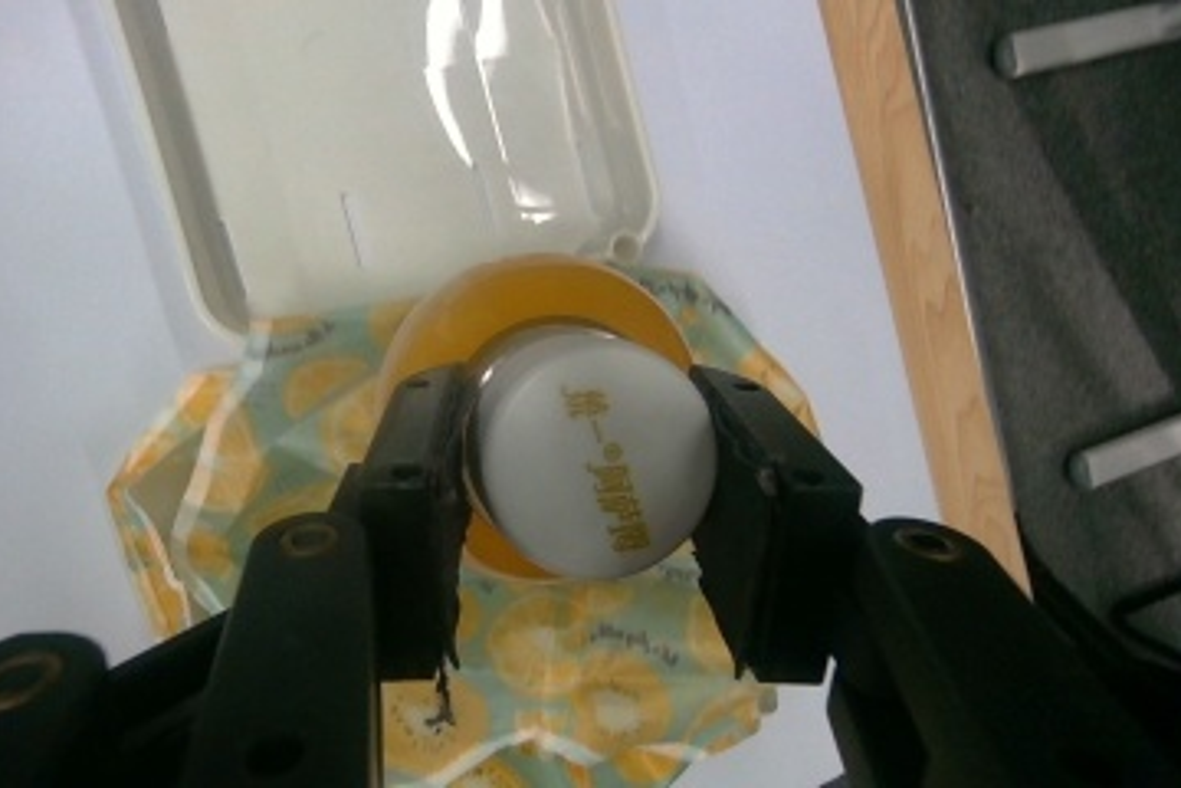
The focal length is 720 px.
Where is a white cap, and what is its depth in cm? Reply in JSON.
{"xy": [595, 451], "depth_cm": 8.9}
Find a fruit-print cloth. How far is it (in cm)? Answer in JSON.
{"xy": [598, 697], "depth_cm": 28.5}
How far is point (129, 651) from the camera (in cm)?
30.9
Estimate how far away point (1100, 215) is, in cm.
123.1
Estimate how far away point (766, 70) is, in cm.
37.8
